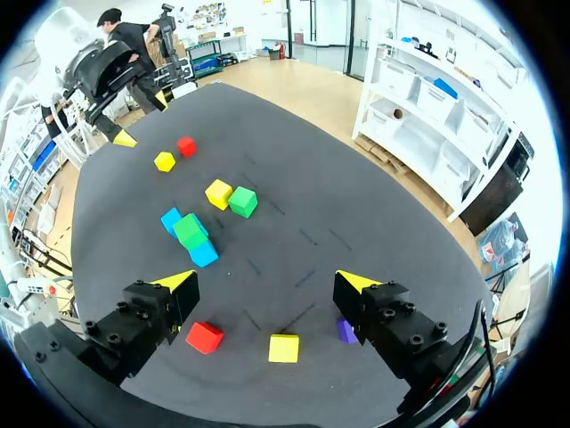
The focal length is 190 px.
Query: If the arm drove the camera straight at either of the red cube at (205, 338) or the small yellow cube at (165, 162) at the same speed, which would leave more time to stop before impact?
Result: The small yellow cube.
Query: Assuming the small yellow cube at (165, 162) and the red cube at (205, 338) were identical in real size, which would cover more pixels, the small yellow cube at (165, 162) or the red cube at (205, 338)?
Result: The red cube.
